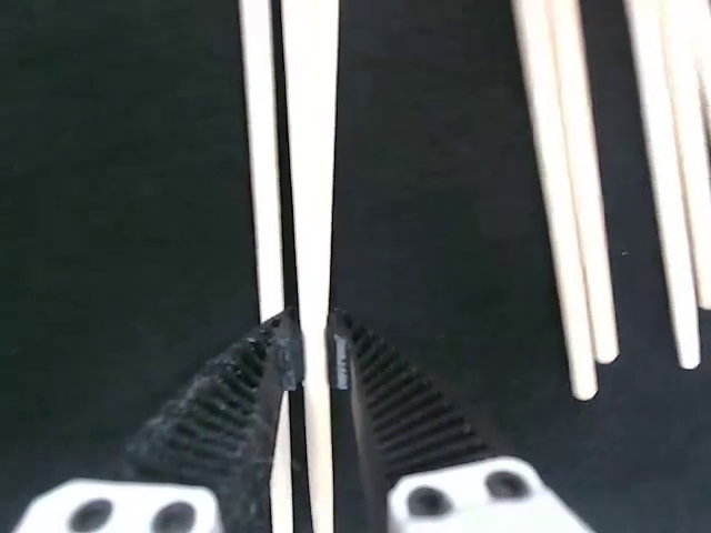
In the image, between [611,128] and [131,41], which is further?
[611,128]

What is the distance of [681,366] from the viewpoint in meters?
0.15

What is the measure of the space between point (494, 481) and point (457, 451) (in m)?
0.01

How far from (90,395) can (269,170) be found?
0.225 ft

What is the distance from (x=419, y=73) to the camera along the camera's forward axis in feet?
0.36

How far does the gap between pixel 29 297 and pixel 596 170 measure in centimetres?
13.4

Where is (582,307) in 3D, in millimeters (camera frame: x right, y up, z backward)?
(62, -13, -134)

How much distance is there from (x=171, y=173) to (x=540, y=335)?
0.331 feet

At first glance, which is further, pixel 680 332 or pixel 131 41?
pixel 680 332

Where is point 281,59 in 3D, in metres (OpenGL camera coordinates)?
(-0.014, 0.041, -0.104)

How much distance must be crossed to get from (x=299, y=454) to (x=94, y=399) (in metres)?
0.05

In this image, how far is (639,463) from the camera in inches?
6.19

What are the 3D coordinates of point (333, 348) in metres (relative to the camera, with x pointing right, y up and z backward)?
(-0.004, -0.021, -0.118)

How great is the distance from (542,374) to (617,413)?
30 mm

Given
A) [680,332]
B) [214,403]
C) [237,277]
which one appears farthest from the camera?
[680,332]

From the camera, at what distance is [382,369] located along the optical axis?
107 millimetres

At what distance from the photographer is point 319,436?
12.9 centimetres

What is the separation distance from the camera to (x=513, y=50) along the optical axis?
11.1cm

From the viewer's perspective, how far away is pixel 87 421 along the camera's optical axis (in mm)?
122

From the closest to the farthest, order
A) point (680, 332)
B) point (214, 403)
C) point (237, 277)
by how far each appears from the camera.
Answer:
point (214, 403) → point (237, 277) → point (680, 332)

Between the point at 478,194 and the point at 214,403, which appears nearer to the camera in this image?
the point at 214,403

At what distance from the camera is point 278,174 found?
112mm

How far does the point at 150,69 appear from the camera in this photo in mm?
101
